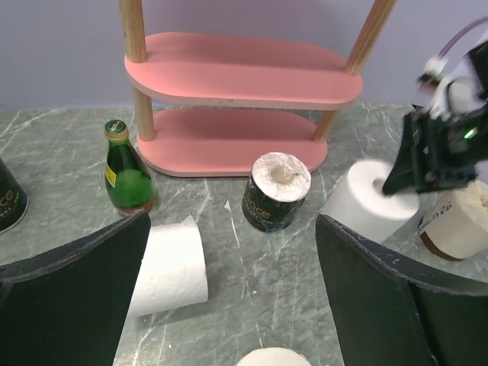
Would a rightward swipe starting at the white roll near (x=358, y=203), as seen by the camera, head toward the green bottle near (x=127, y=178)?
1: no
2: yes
1
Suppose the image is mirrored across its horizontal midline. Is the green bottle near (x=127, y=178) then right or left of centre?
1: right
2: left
2
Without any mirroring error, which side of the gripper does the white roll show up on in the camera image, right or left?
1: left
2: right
2
